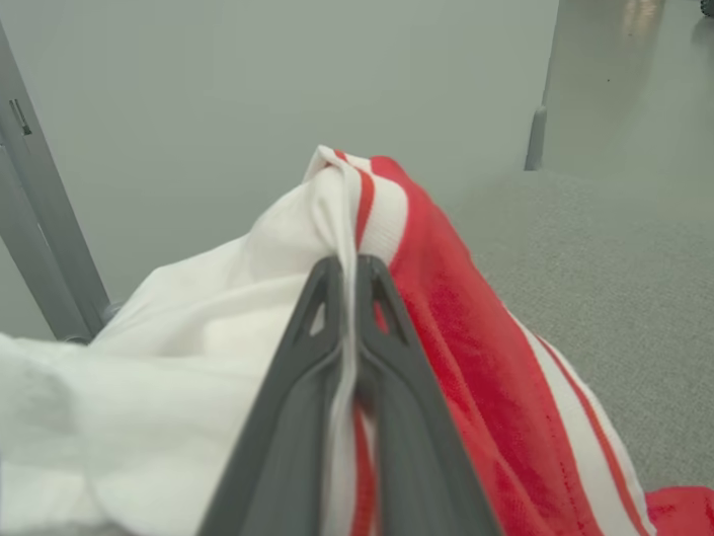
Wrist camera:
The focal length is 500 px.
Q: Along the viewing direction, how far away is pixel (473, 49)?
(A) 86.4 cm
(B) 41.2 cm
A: (A) 86.4 cm
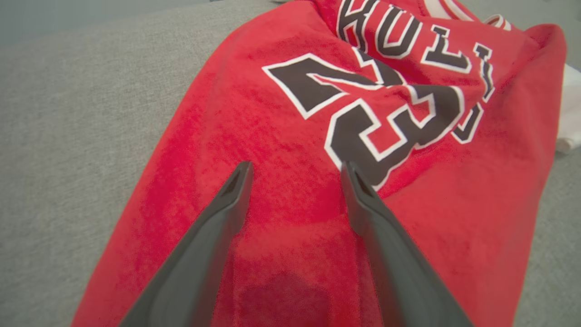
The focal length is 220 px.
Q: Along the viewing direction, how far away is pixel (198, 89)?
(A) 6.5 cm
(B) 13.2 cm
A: (B) 13.2 cm
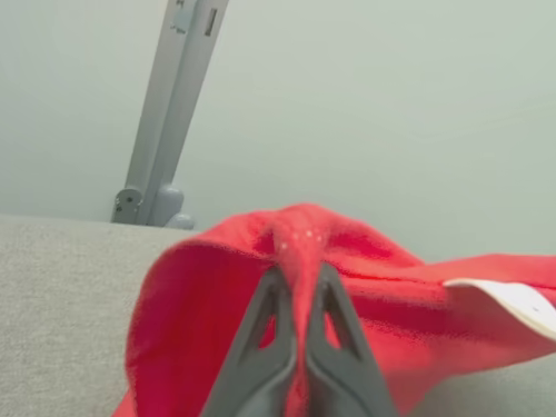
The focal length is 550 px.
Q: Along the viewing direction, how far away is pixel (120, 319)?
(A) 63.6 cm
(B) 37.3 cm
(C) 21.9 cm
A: (B) 37.3 cm
